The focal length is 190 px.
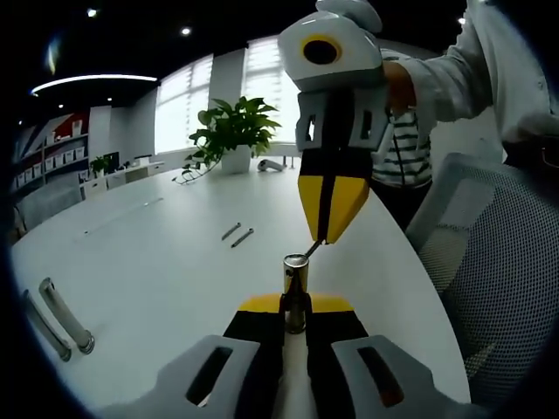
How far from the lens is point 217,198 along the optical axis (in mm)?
426

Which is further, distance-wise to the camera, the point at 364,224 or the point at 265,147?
the point at 265,147

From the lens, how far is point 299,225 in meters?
0.291

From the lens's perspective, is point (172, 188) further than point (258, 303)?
Yes

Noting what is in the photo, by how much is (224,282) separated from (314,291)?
8.5 centimetres

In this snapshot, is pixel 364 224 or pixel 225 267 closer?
pixel 225 267

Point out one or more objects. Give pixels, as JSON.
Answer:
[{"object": "cotter pin", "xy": [312, 250]}]

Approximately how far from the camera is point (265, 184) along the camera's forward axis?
57.8 centimetres

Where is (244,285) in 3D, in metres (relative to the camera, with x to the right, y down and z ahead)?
(-0.044, 0.068, 0.159)

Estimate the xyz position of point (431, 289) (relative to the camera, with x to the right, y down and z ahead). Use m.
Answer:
(0.146, 0.080, 0.140)

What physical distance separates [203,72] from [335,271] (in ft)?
12.368

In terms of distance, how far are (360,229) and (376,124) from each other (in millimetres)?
201

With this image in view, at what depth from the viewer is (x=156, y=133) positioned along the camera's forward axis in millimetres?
2970

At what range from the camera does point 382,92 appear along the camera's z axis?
10.7 centimetres

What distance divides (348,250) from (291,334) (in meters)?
0.139

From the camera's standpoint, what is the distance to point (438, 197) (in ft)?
0.734

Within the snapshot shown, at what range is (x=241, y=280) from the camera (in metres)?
0.165

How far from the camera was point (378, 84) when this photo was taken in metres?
0.107
